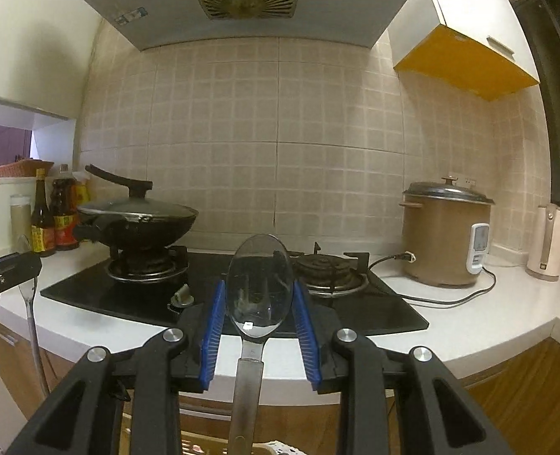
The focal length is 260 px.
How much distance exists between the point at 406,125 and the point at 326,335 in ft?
3.096

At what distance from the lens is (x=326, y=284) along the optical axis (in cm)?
51.4

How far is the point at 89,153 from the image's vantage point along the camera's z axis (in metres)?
0.783

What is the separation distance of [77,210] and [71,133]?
1.988 ft

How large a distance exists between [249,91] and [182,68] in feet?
0.905

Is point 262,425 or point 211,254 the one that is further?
point 211,254

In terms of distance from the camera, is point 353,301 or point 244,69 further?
point 244,69

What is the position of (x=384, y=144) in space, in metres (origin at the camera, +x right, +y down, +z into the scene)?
(0.368, -0.286, 0.815)

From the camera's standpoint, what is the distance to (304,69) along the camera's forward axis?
770mm

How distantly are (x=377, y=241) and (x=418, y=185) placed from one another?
308 mm

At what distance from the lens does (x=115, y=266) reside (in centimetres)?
53.6

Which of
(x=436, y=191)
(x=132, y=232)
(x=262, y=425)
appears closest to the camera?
(x=262, y=425)

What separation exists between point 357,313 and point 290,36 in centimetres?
89.9

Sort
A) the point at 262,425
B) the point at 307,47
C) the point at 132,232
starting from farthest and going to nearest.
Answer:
the point at 307,47
the point at 132,232
the point at 262,425

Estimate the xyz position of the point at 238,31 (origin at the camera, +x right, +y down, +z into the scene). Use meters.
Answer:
(-0.132, -0.699, 0.712)

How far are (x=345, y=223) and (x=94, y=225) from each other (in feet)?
2.451

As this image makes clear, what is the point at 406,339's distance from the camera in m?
0.330

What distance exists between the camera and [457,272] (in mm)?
511

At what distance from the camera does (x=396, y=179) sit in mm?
833

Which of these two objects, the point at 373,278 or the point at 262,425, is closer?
the point at 262,425

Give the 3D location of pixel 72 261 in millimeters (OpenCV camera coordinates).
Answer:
(-586, 100, 553)

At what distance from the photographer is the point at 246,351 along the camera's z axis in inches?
4.70

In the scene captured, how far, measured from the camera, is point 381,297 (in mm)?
482
